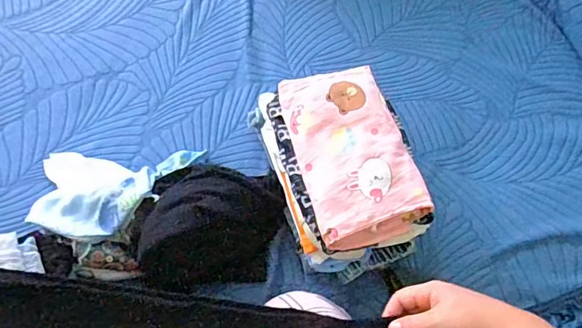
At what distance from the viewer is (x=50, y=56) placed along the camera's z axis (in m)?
0.864

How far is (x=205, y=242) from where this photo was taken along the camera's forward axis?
665 millimetres

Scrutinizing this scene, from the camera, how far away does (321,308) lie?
0.608m

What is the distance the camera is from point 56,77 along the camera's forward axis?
2.773 ft

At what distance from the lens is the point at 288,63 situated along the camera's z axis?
859mm

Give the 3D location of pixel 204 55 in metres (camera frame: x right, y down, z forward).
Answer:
(-0.154, -0.194, 0.863)

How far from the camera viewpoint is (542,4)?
0.936 m

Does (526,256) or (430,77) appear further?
(430,77)

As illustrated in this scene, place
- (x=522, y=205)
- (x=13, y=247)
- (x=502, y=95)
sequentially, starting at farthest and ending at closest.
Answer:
1. (x=502, y=95)
2. (x=522, y=205)
3. (x=13, y=247)

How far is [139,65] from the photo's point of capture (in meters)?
0.856

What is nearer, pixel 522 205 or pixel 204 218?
pixel 204 218

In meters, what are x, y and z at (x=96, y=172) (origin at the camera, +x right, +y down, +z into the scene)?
(-0.295, 0.013, 0.731)

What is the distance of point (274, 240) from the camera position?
27.44 inches

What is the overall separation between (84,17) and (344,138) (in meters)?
0.598

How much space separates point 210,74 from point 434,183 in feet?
1.385

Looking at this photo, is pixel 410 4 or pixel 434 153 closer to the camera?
pixel 434 153

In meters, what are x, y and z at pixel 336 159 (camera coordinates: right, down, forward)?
(0.055, -0.005, 0.582)

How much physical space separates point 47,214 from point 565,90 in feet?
2.865

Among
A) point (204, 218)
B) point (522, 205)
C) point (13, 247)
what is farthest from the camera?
point (522, 205)

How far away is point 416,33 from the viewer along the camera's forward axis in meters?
0.919

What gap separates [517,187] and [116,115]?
669mm

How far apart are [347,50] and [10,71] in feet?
1.960

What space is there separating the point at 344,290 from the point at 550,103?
0.507 m
